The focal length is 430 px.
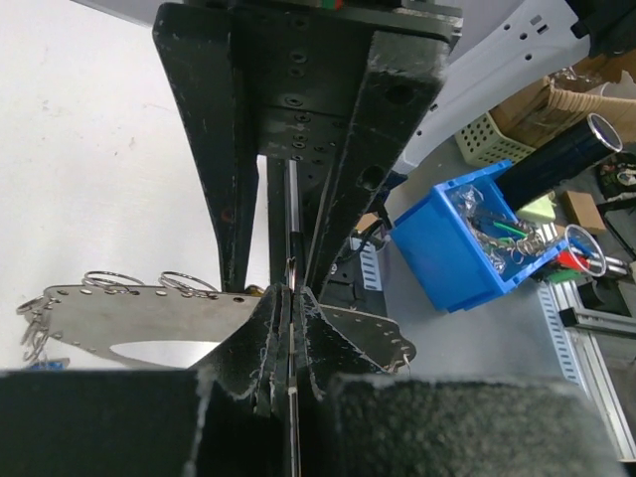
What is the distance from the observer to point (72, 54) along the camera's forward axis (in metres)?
0.50

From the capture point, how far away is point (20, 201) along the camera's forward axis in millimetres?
395

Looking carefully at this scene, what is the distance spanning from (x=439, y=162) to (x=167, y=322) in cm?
68.2

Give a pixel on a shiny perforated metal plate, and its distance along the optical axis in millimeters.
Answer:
(148, 316), 180 millimeters

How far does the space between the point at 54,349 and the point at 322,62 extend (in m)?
0.35

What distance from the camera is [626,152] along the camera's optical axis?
357.8cm

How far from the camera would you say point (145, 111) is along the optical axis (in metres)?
0.52

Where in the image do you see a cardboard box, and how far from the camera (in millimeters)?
[582, 98], 674 millimeters

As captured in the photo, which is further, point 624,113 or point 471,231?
point 624,113

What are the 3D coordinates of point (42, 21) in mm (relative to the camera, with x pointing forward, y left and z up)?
(499, 332, 261)

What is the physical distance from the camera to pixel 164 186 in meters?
0.48

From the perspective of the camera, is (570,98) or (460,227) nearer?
(460,227)

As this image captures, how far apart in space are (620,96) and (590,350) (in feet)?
1.48

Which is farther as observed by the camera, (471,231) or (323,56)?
(471,231)

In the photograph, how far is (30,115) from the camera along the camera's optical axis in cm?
43.8

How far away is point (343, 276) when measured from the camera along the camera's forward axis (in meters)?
0.55

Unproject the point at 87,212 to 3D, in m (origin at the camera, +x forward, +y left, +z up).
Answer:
(0.424, 0.233, 0.027)

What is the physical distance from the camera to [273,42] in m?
0.12

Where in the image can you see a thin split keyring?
(291, 271)

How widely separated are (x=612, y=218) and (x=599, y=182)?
13.41 inches
